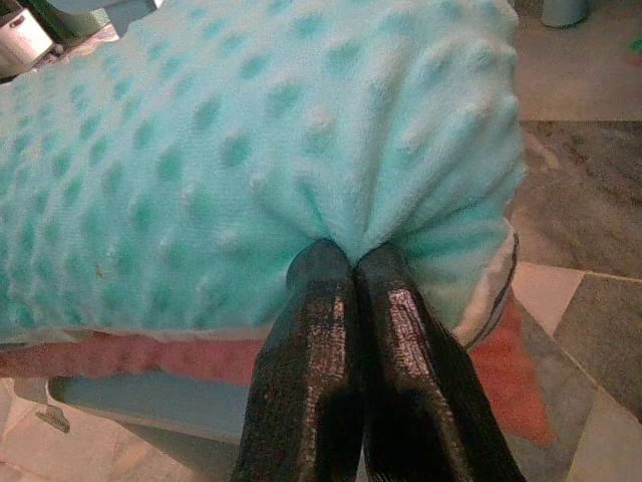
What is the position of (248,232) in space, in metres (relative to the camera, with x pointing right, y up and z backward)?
(-0.020, 0.002, -0.105)

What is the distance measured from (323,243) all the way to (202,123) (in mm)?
50

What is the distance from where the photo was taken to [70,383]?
0.30m

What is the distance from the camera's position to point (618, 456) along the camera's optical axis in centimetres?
46.1

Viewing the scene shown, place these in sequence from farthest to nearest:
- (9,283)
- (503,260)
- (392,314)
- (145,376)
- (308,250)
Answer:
1. (145,376)
2. (9,283)
3. (503,260)
4. (308,250)
5. (392,314)

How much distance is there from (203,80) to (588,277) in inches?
24.55

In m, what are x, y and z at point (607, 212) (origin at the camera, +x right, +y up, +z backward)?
(0.435, 0.047, -0.620)

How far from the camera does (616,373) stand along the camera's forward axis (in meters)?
0.51

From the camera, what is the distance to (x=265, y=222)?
10.4cm

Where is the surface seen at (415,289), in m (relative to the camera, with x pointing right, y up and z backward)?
(0.016, -0.008, -0.073)

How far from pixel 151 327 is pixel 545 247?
2.053 feet

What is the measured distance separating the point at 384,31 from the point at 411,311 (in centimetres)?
7.3

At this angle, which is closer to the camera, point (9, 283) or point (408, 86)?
point (408, 86)

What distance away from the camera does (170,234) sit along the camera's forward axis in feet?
0.37

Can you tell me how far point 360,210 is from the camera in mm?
94

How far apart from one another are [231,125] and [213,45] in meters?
0.04

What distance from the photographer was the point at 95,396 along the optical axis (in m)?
0.29

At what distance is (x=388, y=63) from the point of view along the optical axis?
97 millimetres

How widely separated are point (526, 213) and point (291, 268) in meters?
0.67

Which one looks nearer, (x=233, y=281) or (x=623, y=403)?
(x=233, y=281)

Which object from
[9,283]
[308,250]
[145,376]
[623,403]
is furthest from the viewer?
[623,403]

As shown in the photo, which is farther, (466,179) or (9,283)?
(9,283)

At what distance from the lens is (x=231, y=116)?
0.352 ft
